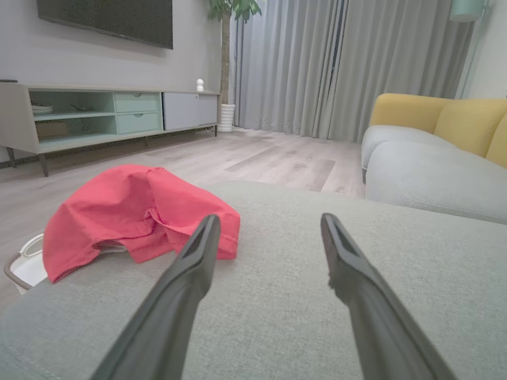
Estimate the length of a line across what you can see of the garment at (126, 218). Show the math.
Real span ≈ 21.8 cm
Edge pixels: (45, 229), (229, 205)
Span in pixels = sqrt((229 - 45)^2 + (229 - 205)^2) = 186 px
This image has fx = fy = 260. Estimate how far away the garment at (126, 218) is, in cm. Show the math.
Depth = focal length * real span / span in pixels = 260 * 21.8 / 186 = 30.5 cm
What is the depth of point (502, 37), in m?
2.111
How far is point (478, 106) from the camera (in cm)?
166.5
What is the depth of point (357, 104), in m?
3.475
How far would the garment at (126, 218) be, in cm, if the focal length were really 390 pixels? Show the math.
Depth = focal length * real span / span in pixels = 390 * 21.8 / 186 = 45.7 cm
